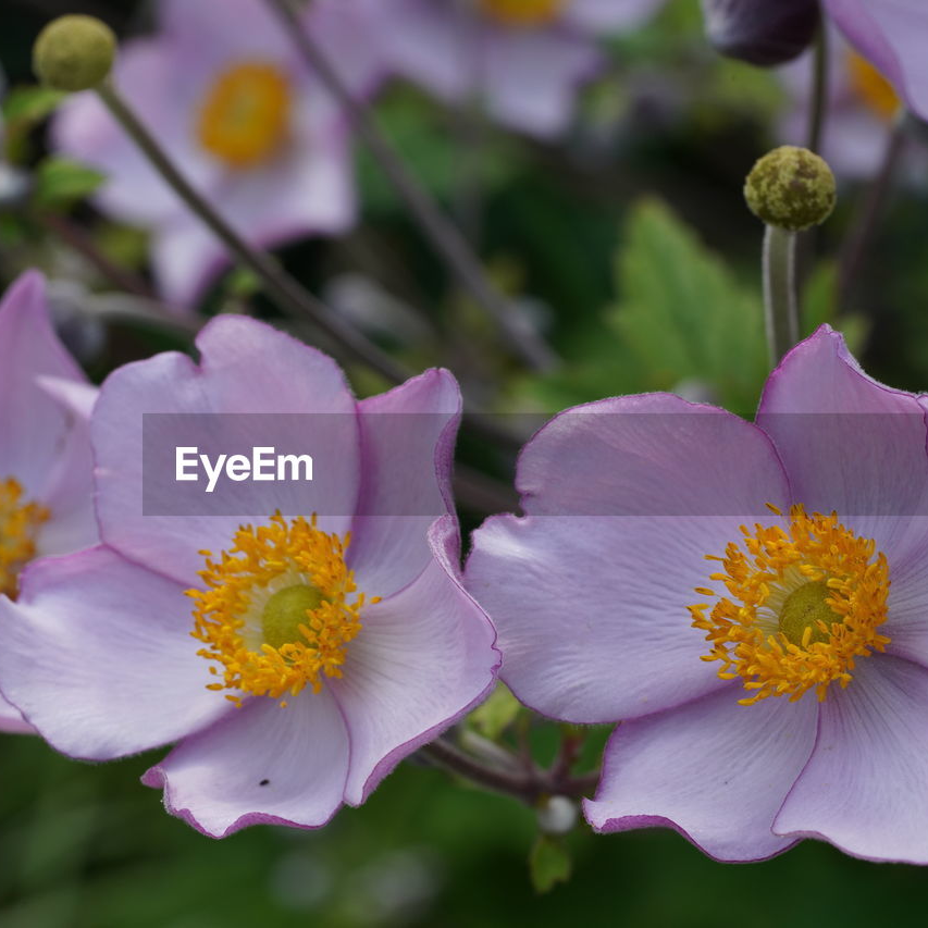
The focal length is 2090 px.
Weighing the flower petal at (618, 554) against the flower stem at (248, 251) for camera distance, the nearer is the flower petal.
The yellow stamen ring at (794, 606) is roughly 0.020 m across.
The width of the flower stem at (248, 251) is 0.002 m.
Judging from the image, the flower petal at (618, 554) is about 0.034 m long.
